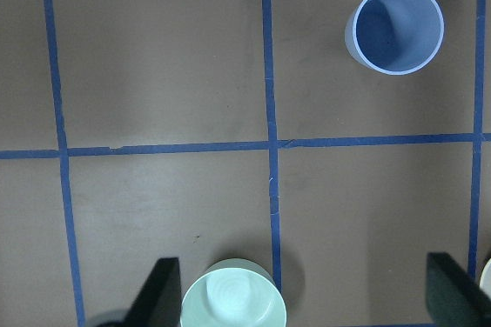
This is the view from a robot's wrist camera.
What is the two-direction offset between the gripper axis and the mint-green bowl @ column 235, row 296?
5.6cm left, 19.5cm down
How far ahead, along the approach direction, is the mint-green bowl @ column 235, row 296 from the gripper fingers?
31.3cm
